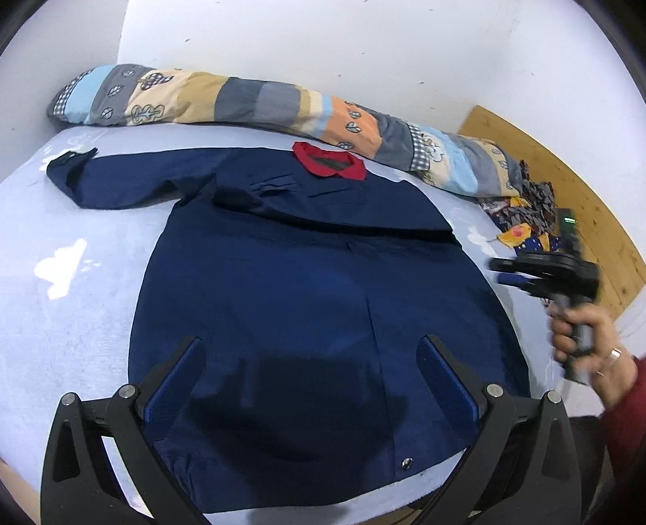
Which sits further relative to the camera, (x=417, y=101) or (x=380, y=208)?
(x=417, y=101)

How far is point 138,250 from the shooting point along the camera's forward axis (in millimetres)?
235

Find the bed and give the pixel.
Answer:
(80, 291)

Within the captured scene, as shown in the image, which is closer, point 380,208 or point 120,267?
point 120,267

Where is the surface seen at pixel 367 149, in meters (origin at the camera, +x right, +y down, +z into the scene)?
(0.131, -0.329, 0.668)

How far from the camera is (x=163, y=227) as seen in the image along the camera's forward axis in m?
0.271

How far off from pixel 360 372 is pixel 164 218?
0.305 metres

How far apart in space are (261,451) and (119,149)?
1.968 feet

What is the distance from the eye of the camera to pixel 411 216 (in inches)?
17.82

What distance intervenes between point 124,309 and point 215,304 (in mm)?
99

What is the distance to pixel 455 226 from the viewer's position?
0.567m

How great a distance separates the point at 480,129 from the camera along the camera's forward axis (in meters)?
1.082

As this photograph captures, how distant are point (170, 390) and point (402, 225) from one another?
41.4cm

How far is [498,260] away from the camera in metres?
0.315

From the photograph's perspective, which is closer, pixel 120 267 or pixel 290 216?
pixel 120 267

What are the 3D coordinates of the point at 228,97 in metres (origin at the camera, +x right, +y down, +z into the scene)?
(-0.239, -0.429, 0.508)

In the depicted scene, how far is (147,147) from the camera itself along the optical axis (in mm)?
397

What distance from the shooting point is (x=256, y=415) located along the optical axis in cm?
16.7
